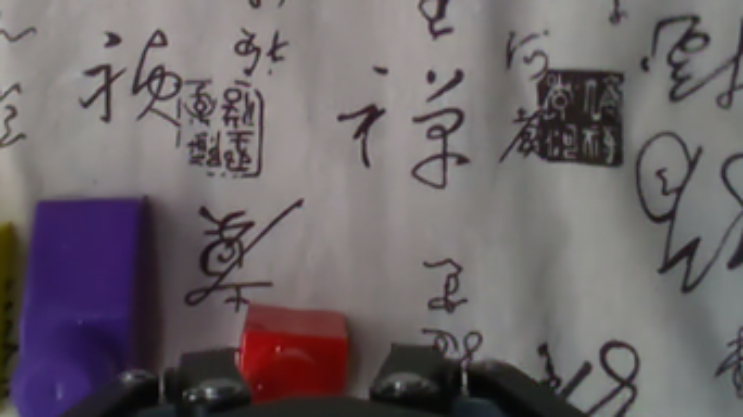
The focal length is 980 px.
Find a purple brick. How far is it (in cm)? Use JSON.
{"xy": [83, 307], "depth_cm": 28.3}
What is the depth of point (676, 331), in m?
0.319
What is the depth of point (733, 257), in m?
0.321
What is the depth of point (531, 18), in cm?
32.2
